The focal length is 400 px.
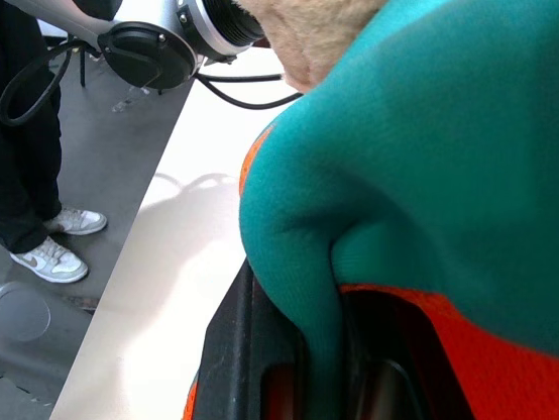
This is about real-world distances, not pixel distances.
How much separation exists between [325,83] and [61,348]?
38.3 cm

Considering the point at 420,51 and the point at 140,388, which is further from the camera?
the point at 140,388

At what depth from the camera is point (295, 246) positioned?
2.38 inches

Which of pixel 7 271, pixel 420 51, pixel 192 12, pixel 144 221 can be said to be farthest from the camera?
pixel 7 271

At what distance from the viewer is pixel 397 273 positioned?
63 millimetres

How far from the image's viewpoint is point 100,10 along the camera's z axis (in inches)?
9.41

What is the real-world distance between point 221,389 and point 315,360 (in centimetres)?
1.6

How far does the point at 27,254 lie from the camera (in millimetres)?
948

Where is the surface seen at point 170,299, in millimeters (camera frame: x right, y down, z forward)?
(-89, 72, 321)

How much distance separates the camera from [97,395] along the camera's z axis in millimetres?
286

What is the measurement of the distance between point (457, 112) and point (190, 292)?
0.301 meters

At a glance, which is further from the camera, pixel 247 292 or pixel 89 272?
pixel 89 272

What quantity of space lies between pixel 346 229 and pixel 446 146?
2.0cm

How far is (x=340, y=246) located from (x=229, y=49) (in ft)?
0.727

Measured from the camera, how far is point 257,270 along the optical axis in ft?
0.208

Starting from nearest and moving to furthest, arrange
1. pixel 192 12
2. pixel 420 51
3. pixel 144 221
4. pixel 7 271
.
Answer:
pixel 420 51, pixel 192 12, pixel 144 221, pixel 7 271

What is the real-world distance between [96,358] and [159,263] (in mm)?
88

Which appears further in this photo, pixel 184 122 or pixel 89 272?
pixel 89 272

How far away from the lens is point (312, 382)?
65 mm

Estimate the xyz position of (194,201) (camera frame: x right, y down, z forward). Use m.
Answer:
(-0.084, -0.009, 0.391)

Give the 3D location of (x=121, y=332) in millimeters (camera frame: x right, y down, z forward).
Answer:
(-125, 97, 313)

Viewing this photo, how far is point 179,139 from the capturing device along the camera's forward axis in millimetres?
455

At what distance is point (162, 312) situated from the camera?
0.315 metres
